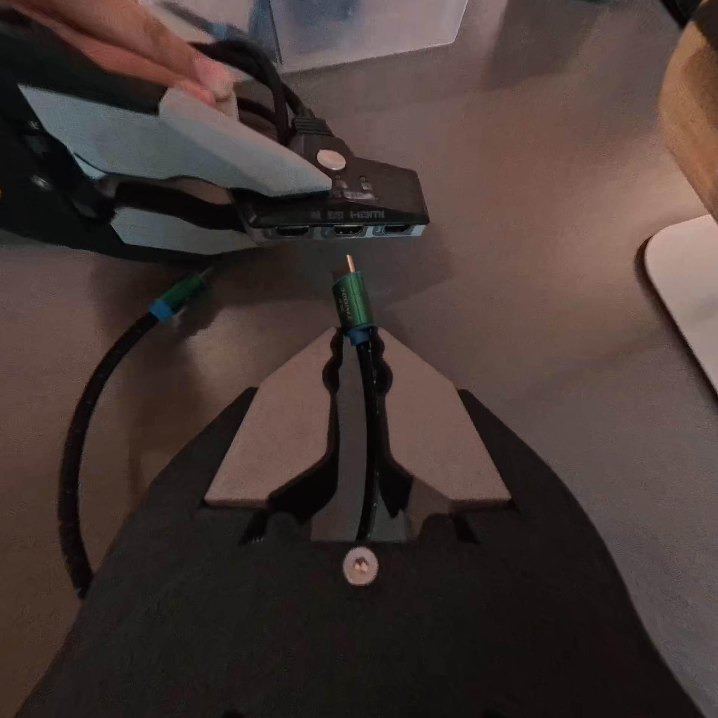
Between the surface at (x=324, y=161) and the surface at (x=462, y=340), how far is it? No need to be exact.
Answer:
approx 12 cm
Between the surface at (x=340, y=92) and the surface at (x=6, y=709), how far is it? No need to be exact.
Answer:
approx 40 cm
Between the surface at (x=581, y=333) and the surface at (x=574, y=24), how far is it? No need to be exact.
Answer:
approx 26 cm
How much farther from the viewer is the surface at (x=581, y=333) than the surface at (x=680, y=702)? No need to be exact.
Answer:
Estimated 14 cm.
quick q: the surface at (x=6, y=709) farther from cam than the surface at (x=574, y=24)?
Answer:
No
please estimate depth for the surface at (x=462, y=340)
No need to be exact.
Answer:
Depth: 18 cm.
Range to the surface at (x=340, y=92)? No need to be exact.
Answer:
Its depth is about 22 cm.
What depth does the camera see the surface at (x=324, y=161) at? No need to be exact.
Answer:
14 cm.
